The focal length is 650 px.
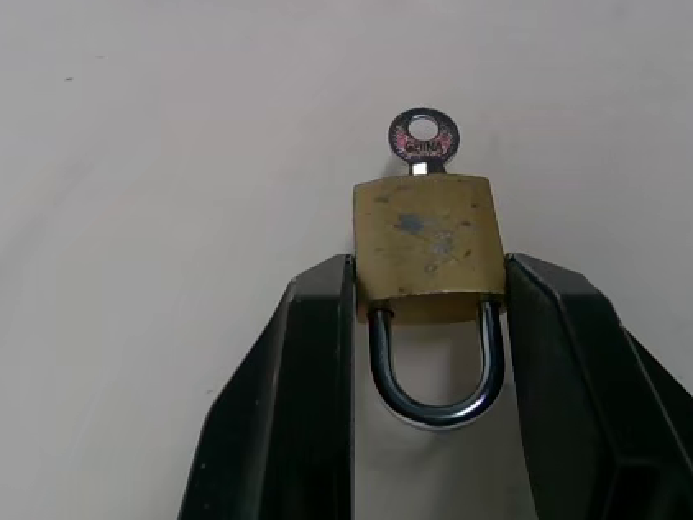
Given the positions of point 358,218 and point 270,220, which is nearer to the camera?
point 358,218

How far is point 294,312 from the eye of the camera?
0.261 feet

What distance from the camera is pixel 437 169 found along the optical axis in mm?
107

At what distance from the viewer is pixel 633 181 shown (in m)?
0.115

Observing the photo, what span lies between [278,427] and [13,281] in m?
0.084

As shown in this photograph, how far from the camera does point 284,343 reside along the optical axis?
7.4cm

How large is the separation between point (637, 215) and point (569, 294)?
44 mm

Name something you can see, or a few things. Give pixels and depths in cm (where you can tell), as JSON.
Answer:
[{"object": "desk", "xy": [94, 89]}, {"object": "brass padlock", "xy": [426, 245], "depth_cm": 9.5}]

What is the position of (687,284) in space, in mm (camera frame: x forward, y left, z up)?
(106, -57, -4)

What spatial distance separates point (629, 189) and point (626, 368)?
5.7 cm

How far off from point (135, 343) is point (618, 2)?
0.120 m

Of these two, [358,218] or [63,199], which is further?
[63,199]

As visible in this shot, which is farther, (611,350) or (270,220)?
(270,220)

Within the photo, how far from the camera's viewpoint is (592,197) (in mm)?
115

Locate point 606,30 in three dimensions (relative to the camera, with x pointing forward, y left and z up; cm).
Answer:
(13.0, -5.4, 4.8)

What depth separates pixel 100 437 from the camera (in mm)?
109

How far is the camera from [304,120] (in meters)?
0.131

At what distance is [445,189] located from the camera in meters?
0.099
